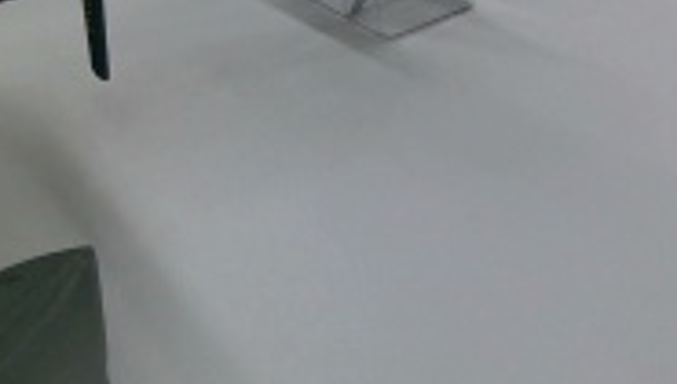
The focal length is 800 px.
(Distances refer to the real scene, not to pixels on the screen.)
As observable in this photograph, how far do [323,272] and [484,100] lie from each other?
0.408ft

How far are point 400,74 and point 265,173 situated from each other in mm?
93

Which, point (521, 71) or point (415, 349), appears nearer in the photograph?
point (415, 349)

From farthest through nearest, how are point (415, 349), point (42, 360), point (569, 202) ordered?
1. point (569, 202)
2. point (415, 349)
3. point (42, 360)

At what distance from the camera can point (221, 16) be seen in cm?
47.7

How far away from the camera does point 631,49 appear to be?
0.37 metres

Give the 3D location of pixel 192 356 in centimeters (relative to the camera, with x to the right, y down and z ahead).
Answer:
(-4.7, 5.3, 25.4)

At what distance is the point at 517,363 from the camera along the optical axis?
0.751 ft

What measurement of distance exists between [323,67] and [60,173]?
0.443 feet

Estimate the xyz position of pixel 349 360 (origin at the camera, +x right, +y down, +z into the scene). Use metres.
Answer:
(0.004, 0.052, 0.242)

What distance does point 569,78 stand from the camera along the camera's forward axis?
1.170ft

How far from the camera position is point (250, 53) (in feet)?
1.41

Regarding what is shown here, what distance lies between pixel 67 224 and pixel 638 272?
0.722 ft

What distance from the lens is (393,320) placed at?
0.25 metres

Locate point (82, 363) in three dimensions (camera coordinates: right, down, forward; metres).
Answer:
(-0.026, 0.018, 0.082)

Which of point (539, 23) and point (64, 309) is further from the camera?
point (539, 23)

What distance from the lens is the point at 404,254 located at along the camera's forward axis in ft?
0.91

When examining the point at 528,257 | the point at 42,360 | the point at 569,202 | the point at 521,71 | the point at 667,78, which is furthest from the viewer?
the point at 521,71

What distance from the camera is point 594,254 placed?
0.26 meters

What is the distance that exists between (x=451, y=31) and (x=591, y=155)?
5.24 inches

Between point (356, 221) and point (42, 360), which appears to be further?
point (356, 221)

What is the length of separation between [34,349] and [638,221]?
23.8cm

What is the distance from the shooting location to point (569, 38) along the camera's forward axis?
0.39m
